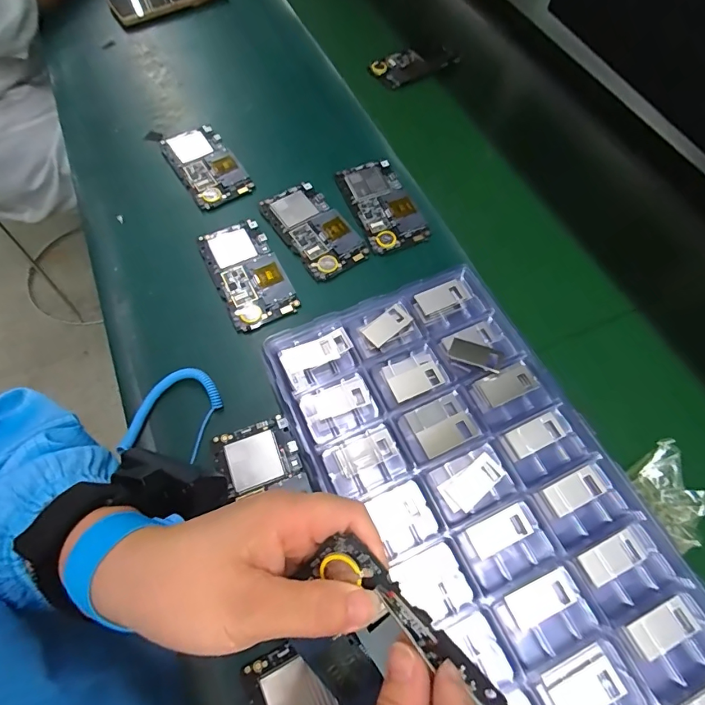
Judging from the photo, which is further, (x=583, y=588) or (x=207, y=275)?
(x=207, y=275)

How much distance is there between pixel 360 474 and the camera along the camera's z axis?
1.095ft

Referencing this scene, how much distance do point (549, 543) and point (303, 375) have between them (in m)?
0.22

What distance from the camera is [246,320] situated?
1.400ft

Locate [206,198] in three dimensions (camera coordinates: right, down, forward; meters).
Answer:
(-0.164, -0.172, 0.499)

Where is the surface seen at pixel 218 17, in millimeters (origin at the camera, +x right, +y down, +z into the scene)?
(-202, -502, 669)

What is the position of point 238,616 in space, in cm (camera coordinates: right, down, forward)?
(-4.6, 10.8, 18.2)

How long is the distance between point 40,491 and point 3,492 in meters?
0.02

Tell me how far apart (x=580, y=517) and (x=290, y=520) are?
238 millimetres

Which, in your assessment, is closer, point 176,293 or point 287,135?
point 176,293

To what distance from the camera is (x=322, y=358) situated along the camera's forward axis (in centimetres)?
37.2

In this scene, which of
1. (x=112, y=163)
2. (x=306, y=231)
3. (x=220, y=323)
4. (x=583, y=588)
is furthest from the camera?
(x=112, y=163)

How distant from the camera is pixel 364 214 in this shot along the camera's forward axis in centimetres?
48.6

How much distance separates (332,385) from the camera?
1.195 ft

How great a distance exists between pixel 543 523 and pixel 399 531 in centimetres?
10.3

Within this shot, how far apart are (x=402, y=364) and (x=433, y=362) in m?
0.03

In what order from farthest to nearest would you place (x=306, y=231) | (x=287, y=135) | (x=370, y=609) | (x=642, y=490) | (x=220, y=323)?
(x=287, y=135) → (x=306, y=231) → (x=220, y=323) → (x=642, y=490) → (x=370, y=609)

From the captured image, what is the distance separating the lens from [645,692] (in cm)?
27.3

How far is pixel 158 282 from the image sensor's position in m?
0.45

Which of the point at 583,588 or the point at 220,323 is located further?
the point at 220,323

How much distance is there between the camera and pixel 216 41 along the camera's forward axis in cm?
64.2

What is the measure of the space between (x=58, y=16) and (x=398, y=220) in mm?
626

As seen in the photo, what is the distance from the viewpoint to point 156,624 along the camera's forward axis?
0.612 ft
